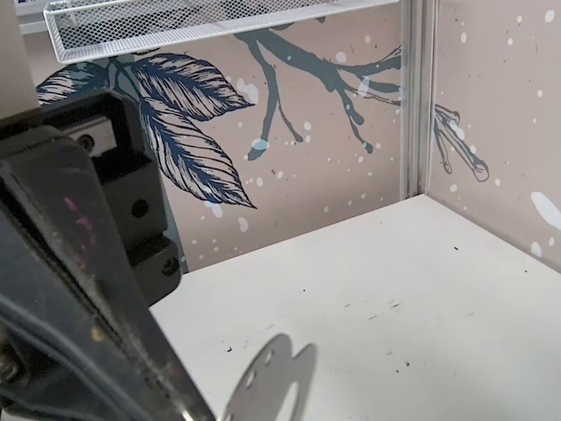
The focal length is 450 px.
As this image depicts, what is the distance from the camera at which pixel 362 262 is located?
674 mm

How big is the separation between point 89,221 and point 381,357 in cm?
45.6

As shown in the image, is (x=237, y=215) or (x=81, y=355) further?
(x=237, y=215)

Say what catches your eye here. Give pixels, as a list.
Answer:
- see-through keyring [267, 413]

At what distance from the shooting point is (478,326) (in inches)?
20.73

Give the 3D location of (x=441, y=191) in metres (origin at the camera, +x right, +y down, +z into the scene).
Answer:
(0.296, -0.028, 0.846)

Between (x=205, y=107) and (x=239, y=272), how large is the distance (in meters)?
0.244

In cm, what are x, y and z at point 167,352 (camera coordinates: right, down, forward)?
(-2.4, 2.8, 9.2)

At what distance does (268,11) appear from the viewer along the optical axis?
2.155 ft

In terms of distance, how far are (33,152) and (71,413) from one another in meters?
0.063

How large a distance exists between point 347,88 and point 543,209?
0.354m

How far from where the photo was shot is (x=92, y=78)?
2.142ft

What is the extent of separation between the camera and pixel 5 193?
0.109 metres

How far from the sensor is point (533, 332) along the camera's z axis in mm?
506

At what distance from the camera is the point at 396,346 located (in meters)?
0.515

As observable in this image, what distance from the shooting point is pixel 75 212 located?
4.21 inches

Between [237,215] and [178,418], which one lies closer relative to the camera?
[178,418]

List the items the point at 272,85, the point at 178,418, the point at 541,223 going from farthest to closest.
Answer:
the point at 272,85
the point at 541,223
the point at 178,418
